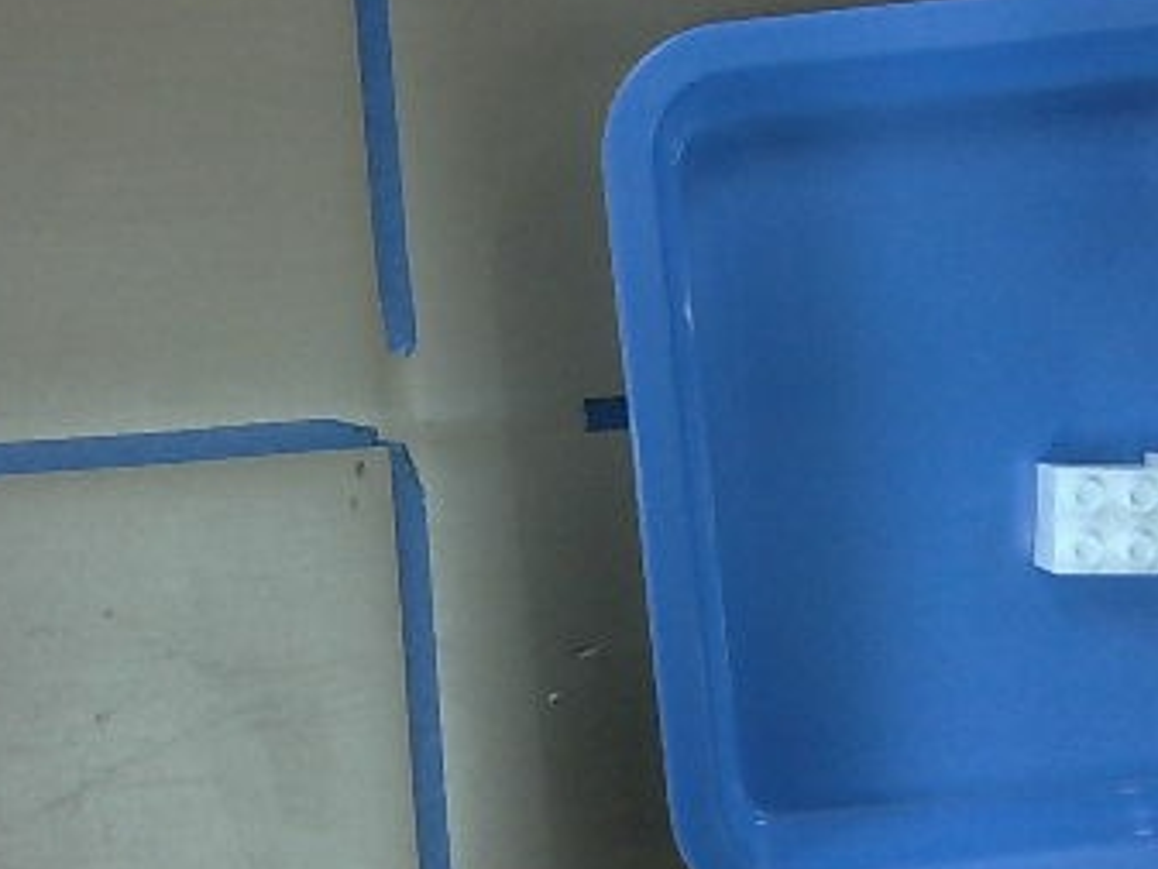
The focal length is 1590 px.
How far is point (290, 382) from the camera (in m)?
0.496
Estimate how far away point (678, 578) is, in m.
0.457
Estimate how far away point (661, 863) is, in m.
0.501
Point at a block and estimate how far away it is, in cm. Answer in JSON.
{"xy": [1101, 513], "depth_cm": 47.7}
